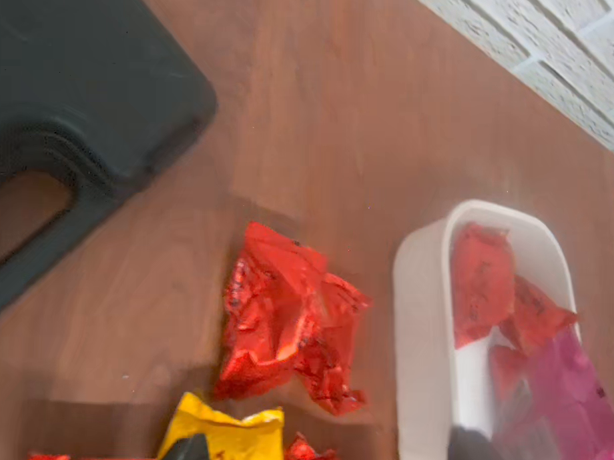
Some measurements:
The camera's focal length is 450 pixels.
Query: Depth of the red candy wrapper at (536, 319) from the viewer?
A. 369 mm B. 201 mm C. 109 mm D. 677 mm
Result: A.
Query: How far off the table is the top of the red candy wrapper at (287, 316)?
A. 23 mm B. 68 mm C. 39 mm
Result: C.
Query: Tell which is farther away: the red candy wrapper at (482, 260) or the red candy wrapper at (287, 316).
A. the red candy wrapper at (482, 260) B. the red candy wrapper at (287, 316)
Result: A.
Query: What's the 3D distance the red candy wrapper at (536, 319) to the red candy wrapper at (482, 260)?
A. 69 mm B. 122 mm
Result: A.
